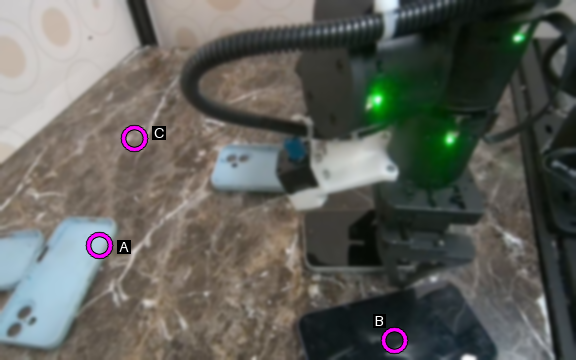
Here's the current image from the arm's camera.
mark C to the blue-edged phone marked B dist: 44.0 cm
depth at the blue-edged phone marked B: 26.9 cm
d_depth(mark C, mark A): 14.7 cm
